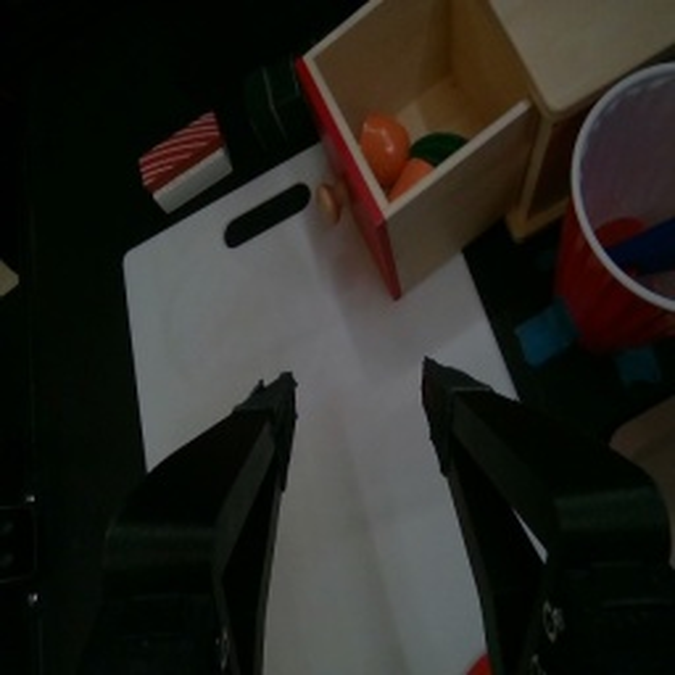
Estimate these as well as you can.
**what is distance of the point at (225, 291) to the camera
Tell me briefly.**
The depth is 0.352 m.

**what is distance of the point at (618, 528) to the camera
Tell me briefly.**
The depth is 0.071 m.

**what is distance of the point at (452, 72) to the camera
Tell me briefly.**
The depth is 0.351 m.

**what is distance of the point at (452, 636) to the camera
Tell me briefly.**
The depth is 0.250 m.

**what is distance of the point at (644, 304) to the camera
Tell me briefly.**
The depth is 0.193 m.

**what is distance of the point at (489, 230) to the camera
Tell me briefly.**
The depth is 0.320 m.

